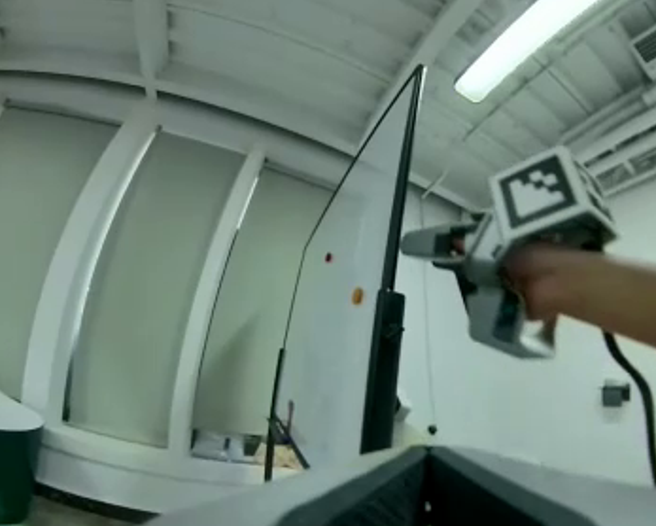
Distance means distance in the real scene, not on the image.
Query: I'm wondering how far point (224, 87) is from point (460, 356).
Result: 247 centimetres
Query: What's the range from the camera to point (430, 125)?
Result: 180 centimetres
Query: Give the depth of point (224, 87) relative to the camera.
Result: 184 centimetres
